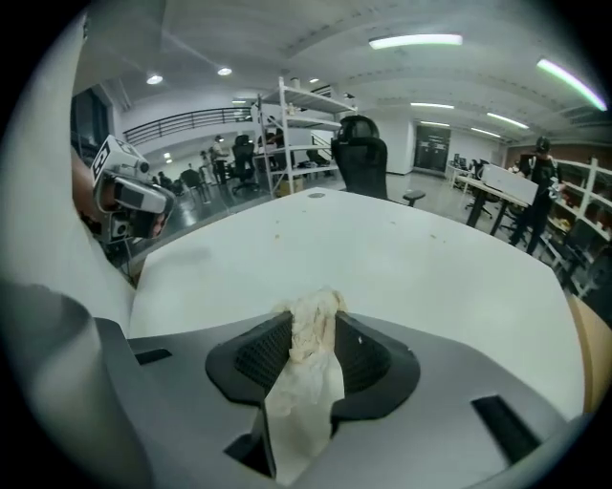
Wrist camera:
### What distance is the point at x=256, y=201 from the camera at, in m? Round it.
approx. 2.6 meters

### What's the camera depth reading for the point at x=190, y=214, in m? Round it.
approx. 2.3 meters

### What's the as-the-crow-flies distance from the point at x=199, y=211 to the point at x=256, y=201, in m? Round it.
approx. 1.2 meters

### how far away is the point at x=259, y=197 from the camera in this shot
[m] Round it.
approx. 2.7 meters

